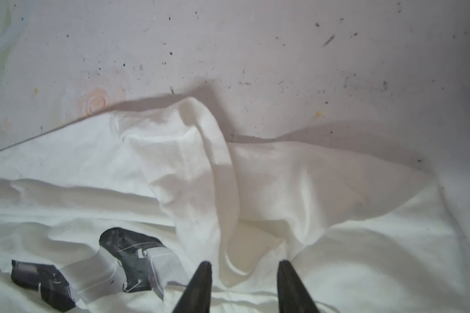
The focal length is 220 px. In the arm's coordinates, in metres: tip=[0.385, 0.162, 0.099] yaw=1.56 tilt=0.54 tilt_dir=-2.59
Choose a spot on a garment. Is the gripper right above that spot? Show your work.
Garment: pixel (388, 236)
Where the gripper would land: (274, 211)
Offset right in the image: about 0.079 m
Offset up in the image: about -0.009 m
Image right, in the arm's axes = (cos(yaw), sin(yaw)) = (cos(1.56), sin(1.56)) = (0.011, 1.000)
Image up, in the arm's axes = (-sin(yaw), cos(yaw)) = (-1.000, 0.011)
Move = offset right * image right + offset up * image up = 0.079 * (0.011, 1.000) + (-0.009) * (-1.000, 0.011) = (0.010, 0.079) m
Goal = tip + move = (0.385, 0.162) + (0.010, 0.079) = (0.395, 0.241) m
Length of the move = sqrt(0.010^2 + 0.079^2) = 0.080 m
Lined up (within 0.02 m)? 0.080 >= 0.02, so no
